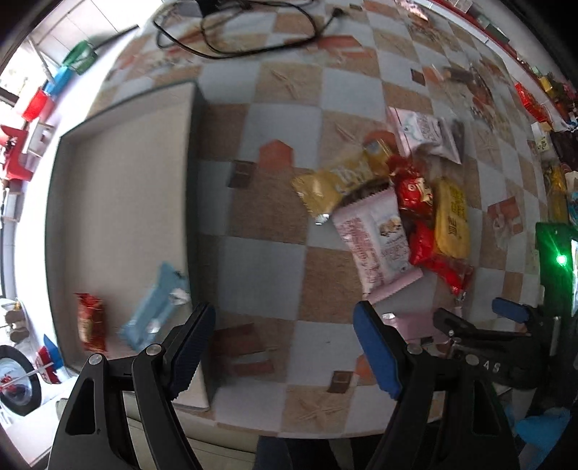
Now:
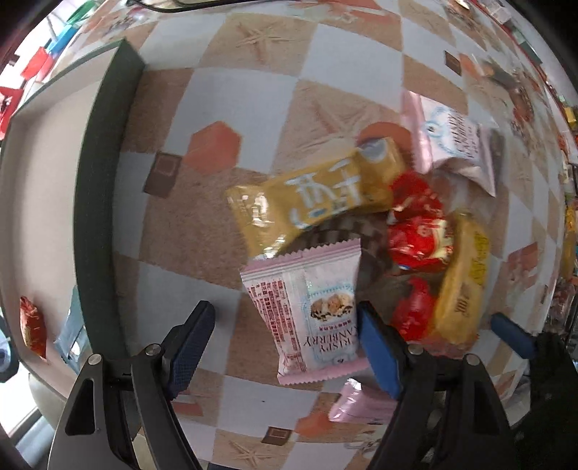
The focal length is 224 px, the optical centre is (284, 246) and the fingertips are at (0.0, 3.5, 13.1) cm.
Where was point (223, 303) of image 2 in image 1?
[292, 257]
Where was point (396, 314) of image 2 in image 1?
[410, 243]
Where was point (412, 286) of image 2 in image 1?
[416, 224]
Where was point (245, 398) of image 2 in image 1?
[313, 343]
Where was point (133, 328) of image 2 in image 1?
[214, 293]
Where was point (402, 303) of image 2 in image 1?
[412, 236]
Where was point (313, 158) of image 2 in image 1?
[340, 157]
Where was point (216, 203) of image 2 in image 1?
[284, 189]
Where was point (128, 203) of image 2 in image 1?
[214, 196]
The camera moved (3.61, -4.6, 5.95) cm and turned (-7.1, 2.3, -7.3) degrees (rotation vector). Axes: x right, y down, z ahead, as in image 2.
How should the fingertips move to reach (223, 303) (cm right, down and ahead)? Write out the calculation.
Match in image 1: (292, 257)
Lens distortion: small
Corrected for the turn = (292, 257) rotated by (7.1, -2.3, 7.3) degrees = (283, 230)
Disparity in y = 230 - 303 = -73 px
Pixels from centre = 230 - 246 = -16 px
Depth = (focal length * move down - pixels from centre * move ahead) / disparity = (224 * (-4.6) - (-16) * 5.95) / (-73) = (-1030.4 - (-95.2)) / (-73) = -935.2 / (-73) = 12.8 cm
Right of the camera: about -3.7 cm
Down from the camera: about 3.4 cm
Offset = (right, down, depth) - fingertips = (-3.7, 3.4, 12.8) - (0.0, 3.5, 13.1) = (-3.7, -0.1, -0.3) cm
Is that point where the fingertips would close? maybe
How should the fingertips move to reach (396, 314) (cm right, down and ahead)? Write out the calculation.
Match in image 1: (410, 243)
Lens distortion: too large to triangulate
Depth: about 11.5 cm
Right of the camera: about 6.6 cm
Down from the camera: about 4.0 cm
Offset = (right, down, depth) - fingertips = (6.6, 4.0, 11.5) - (0.0, 3.5, 13.1) = (6.6, 0.5, -1.6) cm
Is that point where the fingertips would close? no
